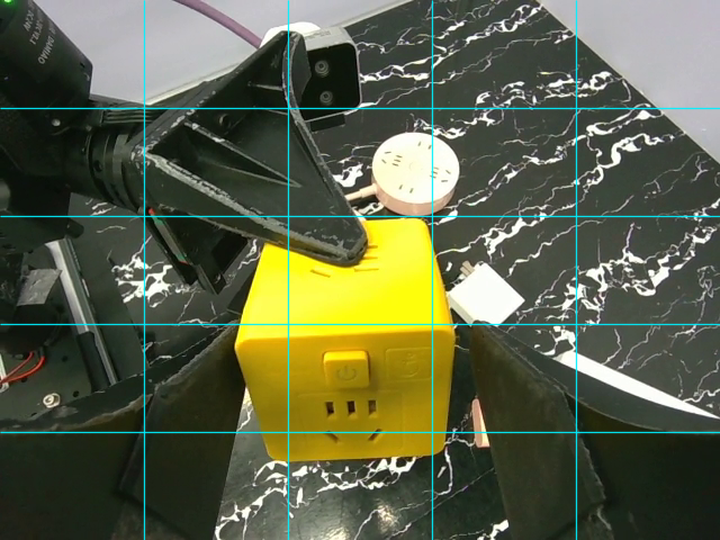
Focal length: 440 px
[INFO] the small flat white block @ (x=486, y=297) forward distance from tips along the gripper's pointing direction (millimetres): 184
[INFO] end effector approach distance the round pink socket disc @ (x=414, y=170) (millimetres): 336
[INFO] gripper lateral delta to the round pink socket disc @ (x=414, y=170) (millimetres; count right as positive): 60
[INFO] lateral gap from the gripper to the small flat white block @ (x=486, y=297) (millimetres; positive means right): 124
